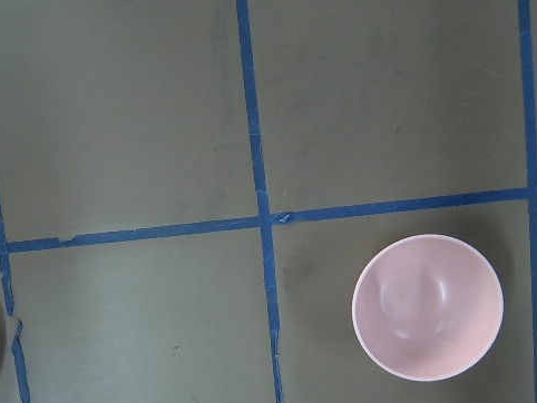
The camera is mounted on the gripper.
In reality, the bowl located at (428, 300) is 4.7 in wide.
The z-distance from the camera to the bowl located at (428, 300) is 18.2 in.
